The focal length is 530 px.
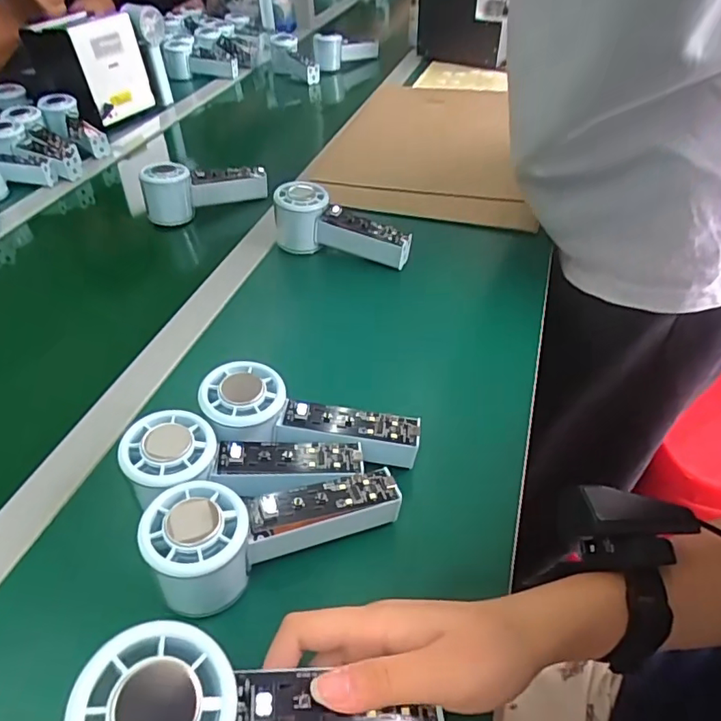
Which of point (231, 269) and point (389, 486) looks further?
point (231, 269)

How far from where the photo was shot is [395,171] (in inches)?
36.94

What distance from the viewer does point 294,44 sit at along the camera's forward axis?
3.494ft

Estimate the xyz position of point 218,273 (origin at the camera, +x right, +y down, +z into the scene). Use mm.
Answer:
(-149, -90, 547)

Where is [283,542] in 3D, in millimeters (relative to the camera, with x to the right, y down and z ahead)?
(-46, 109, 306)

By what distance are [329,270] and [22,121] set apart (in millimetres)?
552

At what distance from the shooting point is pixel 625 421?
23.46 inches

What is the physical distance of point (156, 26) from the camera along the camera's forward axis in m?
0.877

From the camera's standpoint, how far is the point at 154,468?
309 mm

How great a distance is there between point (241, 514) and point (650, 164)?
0.425 m

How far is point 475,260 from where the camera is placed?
0.582 metres

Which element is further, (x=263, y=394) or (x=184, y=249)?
(x=184, y=249)

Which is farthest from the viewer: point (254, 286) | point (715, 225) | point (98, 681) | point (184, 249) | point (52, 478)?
point (184, 249)

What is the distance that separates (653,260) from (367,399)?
28.9 cm

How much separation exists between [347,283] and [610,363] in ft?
0.941

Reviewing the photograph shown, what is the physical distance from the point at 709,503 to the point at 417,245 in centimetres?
50.0

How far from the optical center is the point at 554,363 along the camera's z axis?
22.26 inches

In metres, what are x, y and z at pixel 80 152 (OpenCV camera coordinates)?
(-0.412, -0.304, 0.769)

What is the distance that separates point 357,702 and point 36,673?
200 millimetres

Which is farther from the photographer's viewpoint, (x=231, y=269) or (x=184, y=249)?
(x=184, y=249)

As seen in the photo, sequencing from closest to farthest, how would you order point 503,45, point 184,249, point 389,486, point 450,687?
point 450,687 → point 389,486 → point 184,249 → point 503,45

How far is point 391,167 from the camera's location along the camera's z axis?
924mm

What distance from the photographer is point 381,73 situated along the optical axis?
1272 millimetres
